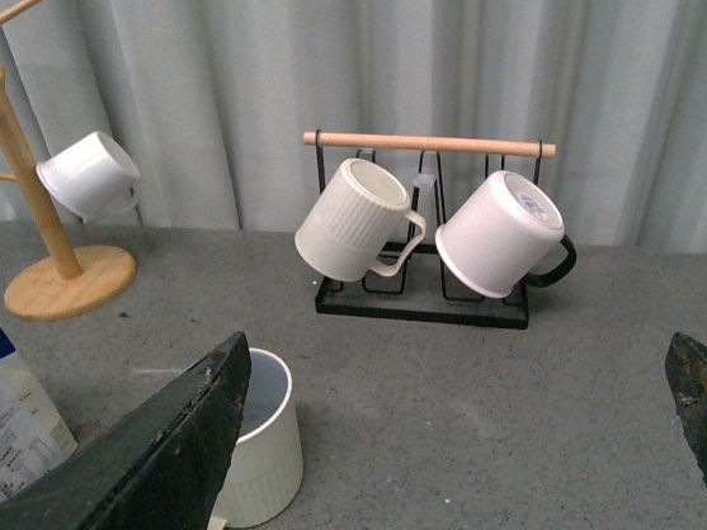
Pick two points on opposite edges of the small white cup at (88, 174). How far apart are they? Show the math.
True span ≈ 7.8 cm
Edges: (72, 145), (110, 212)
Span in the image = √((110 − 72)² + (212 − 145)²) = 77 px
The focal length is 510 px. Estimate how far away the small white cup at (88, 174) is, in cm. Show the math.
Depth = focal length × true span ÷ span in the image = 510 × 7.8 ÷ 77 = 51.7 cm
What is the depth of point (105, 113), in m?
0.636
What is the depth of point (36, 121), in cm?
61.9
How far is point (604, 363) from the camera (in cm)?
47.9
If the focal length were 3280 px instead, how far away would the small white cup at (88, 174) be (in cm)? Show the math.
Depth = focal length × true span ÷ span in the image = 3280 × 7.8 ÷ 77 = 332.3 cm
